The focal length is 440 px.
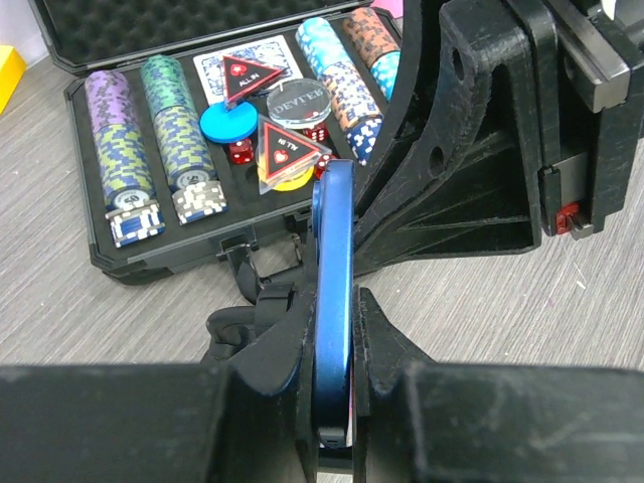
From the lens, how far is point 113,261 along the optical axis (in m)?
0.337

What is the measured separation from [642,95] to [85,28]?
487mm

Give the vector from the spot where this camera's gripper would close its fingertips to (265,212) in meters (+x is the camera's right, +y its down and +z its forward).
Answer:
(-0.049, -0.042, 0.205)

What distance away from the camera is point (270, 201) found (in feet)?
1.180

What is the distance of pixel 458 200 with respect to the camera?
154 millimetres

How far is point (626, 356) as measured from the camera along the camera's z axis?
349 millimetres

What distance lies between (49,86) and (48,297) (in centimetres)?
25.2

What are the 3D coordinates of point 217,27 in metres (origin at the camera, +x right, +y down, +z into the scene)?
(-0.106, -0.220, 0.450)

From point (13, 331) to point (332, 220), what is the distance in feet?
1.222

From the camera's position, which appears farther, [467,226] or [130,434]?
[467,226]

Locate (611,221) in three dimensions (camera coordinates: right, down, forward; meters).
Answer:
(0.280, -0.019, 0.406)

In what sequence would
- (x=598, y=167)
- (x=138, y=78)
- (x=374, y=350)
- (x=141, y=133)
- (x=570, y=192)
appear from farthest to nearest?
(x=138, y=78), (x=141, y=133), (x=570, y=192), (x=598, y=167), (x=374, y=350)

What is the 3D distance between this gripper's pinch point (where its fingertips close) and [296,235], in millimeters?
222

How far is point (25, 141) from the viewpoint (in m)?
0.454

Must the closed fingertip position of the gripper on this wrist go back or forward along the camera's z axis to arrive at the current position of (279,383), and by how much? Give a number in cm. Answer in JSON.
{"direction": "back", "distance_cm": 8.0}

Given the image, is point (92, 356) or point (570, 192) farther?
point (92, 356)

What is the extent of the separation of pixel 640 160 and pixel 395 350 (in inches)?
19.08

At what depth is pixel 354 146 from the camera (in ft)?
1.234

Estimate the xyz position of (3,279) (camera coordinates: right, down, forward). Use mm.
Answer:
(-276, 33, 386)

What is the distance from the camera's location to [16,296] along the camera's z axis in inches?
14.93

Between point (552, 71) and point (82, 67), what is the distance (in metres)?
0.448

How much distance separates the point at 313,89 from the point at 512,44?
0.330m

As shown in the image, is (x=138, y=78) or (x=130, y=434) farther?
(x=138, y=78)

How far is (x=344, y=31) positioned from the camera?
444 millimetres

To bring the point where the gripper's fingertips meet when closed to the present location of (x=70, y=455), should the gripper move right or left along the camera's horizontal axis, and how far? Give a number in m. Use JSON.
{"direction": "left", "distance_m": 0.021}

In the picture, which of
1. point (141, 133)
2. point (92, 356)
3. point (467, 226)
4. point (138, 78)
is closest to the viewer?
point (467, 226)

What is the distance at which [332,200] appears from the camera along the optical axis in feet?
0.364
